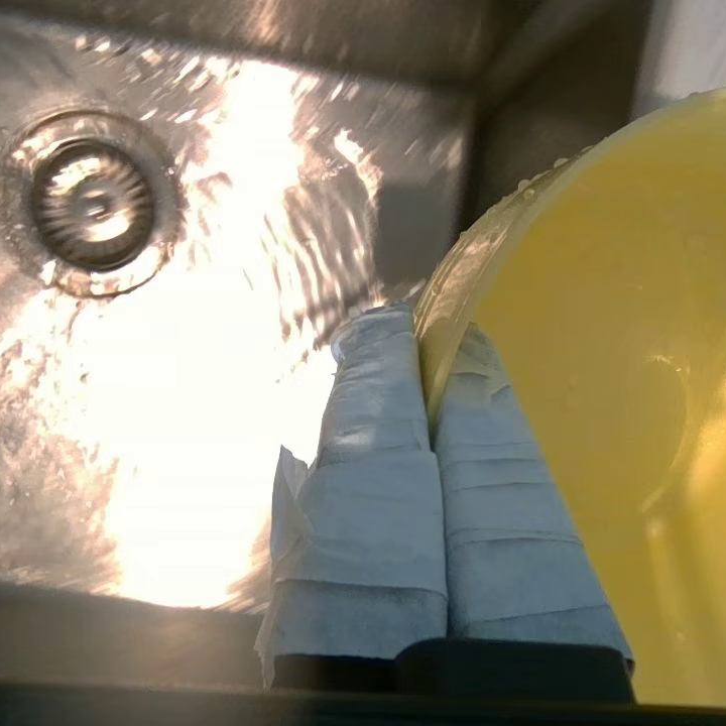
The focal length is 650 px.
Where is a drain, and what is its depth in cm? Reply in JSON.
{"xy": [90, 210], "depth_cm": 43.9}
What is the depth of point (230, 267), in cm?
45.1
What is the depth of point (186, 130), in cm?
44.1
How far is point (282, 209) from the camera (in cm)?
45.1
